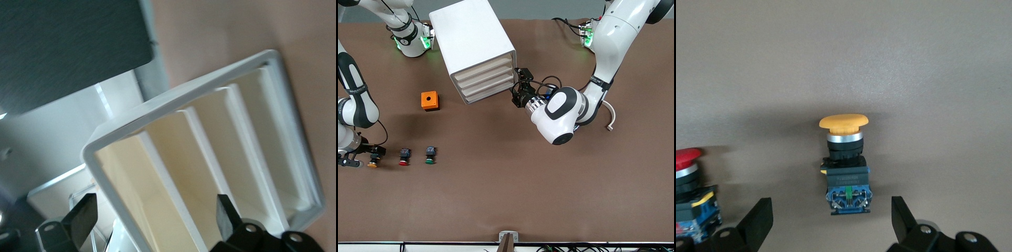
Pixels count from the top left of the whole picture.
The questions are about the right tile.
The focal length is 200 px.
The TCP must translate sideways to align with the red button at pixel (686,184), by 0.118 m left.
